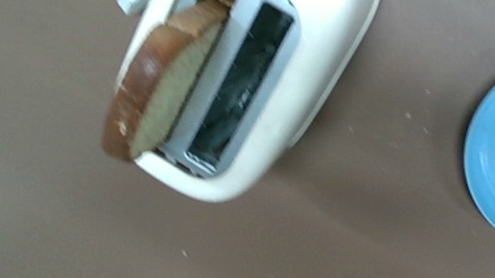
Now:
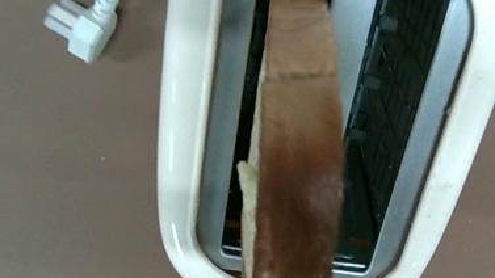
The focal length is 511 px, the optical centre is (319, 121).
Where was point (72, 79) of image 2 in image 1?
[113, 22]
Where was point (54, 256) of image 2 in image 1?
[51, 138]
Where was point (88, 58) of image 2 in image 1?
[127, 11]
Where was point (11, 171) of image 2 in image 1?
[50, 67]
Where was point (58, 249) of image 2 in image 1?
[56, 134]
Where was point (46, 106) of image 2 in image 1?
[90, 34]
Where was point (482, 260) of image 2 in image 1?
[339, 262]
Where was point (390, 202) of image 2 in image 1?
[237, 129]
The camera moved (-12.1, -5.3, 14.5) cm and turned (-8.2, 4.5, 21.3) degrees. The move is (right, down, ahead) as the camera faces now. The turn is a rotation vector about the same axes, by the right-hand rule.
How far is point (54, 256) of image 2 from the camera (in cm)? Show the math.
In image 1: (51, 138)
Lens distortion: small
Without the rotation = (51, 138) rotated by (8.2, -4.5, -21.3) degrees = (13, 173)
Disparity in y = 173 − 256 = -83 px
Pixels from centre = 173 − 121 = 52 px
Depth = (focal length × move down − pixels from centre × move ahead) / disparity = (511 × (-5.3) − 52 × 14.5) / (-83) = (-2708.3 − 754) / (-83) = -3462.3 / (-83) = 41.7 cm
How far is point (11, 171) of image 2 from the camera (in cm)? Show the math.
In image 1: (50, 67)
Lens distortion: small
Without the rotation = (50, 67) rotated by (8.2, -4.5, -21.3) degrees = (-22, 105)
Disparity in y = 105 − 171 = -66 px
Pixels from centre = 105 − 121 = -16 px
Depth = (focal length × move down − pixels from centre × move ahead) / disparity = (511 × (-5.3) − (-16) × 14.5) / (-66) = (-2708.3 − (-232)) / (-66) = -2476.3 / (-66) = 37.5 cm
